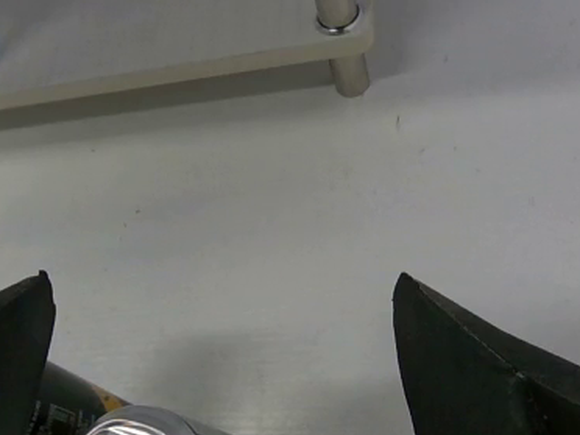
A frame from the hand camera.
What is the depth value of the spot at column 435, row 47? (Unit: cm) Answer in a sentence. The camera is separated from the spot at column 435, row 47 by 44.8 cm.
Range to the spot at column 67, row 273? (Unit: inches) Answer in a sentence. The depth of the spot at column 67, row 273 is 16.8 in.
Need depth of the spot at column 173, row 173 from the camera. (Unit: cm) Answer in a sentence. The spot at column 173, row 173 is at a depth of 44.8 cm.
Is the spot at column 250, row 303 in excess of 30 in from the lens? no
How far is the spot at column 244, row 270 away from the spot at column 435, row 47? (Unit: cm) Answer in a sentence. Measured in 3D, the distance from the spot at column 244, row 270 to the spot at column 435, row 47 is 21.2 cm.
